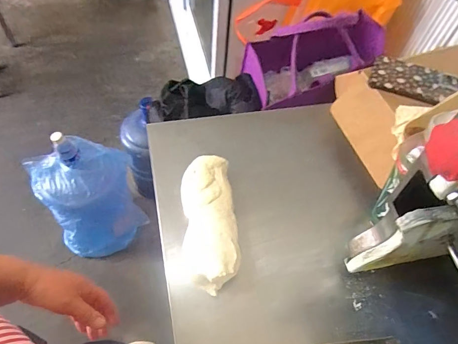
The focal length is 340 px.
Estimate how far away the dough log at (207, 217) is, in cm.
54.7
